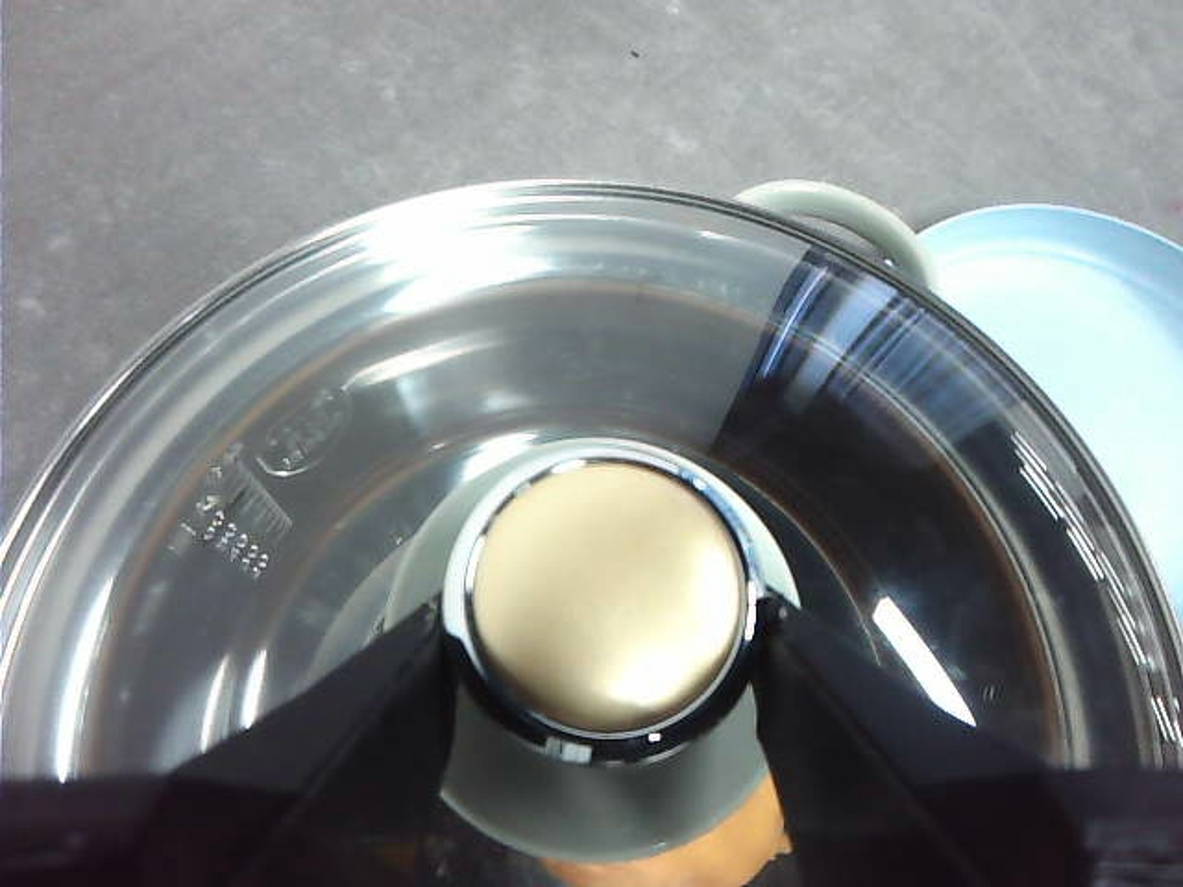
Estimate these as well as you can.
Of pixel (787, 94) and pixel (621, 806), pixel (787, 94) is lower.
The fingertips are eighteen centimetres off the tabletop.
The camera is thirty-one centimetres above the tabletop.
